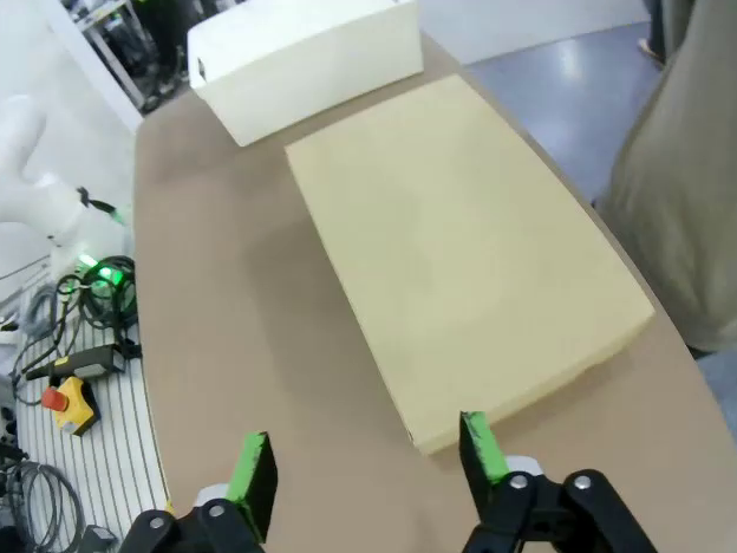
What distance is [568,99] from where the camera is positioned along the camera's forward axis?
5.163 ft

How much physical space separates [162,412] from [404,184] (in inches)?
15.98

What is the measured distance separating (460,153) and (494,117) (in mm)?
54

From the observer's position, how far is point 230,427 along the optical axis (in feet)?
1.505

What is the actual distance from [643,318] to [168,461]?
51.6 cm

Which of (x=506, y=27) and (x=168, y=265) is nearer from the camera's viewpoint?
(x=168, y=265)

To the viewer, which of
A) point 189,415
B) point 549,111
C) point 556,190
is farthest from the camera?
point 549,111

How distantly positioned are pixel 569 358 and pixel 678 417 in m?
0.171

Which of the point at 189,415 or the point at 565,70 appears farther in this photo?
the point at 565,70

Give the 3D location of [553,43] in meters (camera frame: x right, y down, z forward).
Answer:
(0.902, -1.139, 1.760)

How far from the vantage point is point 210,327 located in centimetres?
53.1

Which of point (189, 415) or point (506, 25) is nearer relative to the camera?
point (189, 415)

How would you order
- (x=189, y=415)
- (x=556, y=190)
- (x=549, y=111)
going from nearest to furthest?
(x=556, y=190)
(x=189, y=415)
(x=549, y=111)

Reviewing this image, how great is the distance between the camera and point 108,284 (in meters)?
0.634

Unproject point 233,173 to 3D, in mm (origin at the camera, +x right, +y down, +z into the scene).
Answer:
(-214, -166, 653)

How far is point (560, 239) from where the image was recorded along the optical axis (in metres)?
0.306

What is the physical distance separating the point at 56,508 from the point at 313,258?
23.54 inches

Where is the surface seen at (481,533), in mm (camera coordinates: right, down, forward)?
(24, 54, 79)

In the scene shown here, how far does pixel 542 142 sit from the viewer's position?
1.532 metres

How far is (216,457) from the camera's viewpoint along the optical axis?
44.4cm

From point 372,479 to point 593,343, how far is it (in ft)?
0.810

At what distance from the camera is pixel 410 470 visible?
381 mm

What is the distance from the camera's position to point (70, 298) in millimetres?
653
